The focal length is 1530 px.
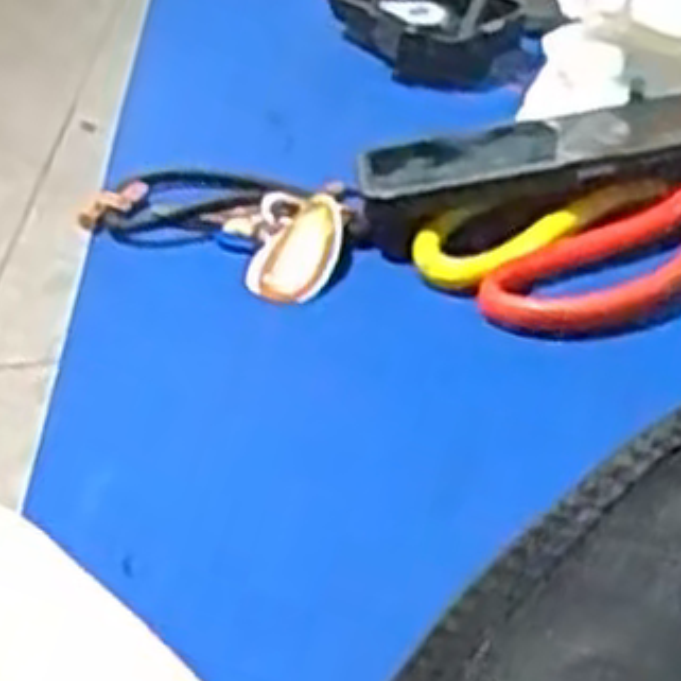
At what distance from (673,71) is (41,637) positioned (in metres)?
0.41

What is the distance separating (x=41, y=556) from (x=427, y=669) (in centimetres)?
10.7

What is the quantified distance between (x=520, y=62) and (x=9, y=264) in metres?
1.66

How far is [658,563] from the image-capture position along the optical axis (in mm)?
420

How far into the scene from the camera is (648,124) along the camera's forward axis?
64.2cm

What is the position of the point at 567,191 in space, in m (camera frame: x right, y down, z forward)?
(0.086, -0.055, 0.582)

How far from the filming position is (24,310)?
2.26m

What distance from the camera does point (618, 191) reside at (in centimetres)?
58.1

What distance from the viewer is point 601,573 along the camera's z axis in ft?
1.38

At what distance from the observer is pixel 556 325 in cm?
52.9

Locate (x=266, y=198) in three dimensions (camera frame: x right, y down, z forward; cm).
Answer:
(-2.9, -5.5, 61.0)

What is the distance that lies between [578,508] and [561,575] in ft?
0.09

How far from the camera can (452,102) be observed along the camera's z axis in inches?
27.08

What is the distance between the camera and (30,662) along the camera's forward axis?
0.33 meters

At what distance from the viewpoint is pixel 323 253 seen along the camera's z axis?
579 mm

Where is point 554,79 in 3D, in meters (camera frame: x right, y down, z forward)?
(0.091, -0.110, 0.658)
